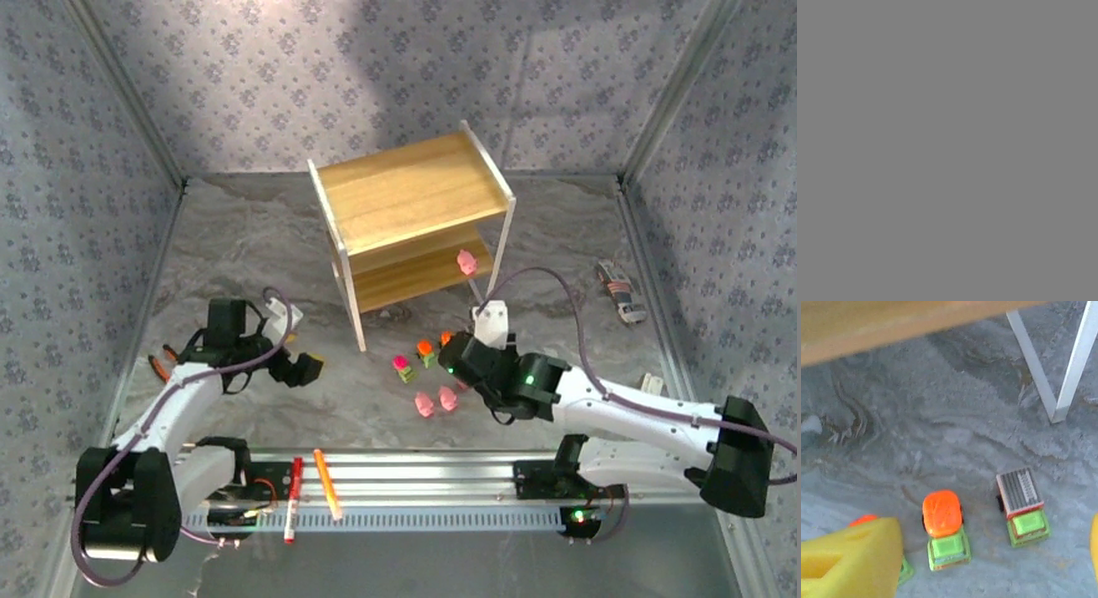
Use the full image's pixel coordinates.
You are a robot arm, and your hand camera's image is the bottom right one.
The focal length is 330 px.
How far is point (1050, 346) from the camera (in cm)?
32.3
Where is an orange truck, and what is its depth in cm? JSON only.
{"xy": [947, 528], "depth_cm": 21.8}
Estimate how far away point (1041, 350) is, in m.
0.322
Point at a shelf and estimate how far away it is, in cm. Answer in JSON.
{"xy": [824, 315], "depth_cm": 13.7}
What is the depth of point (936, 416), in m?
0.294
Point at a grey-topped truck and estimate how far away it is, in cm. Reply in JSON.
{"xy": [1021, 495], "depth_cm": 22.4}
